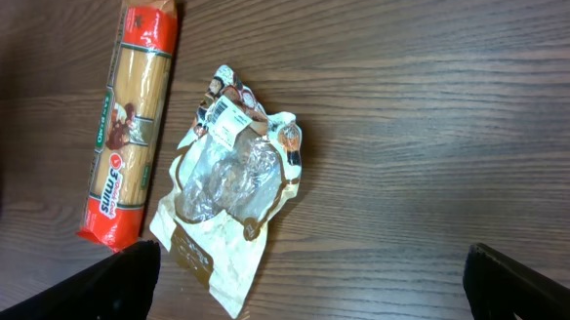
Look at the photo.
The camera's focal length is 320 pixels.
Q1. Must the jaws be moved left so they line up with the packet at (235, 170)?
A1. Yes

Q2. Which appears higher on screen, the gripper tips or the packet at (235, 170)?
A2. The packet at (235, 170)

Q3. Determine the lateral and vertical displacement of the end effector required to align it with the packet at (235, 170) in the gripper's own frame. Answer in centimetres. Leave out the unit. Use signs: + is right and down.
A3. [-7.1, 7.5]

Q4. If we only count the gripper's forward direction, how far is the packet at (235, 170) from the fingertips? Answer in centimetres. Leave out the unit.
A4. 19.2

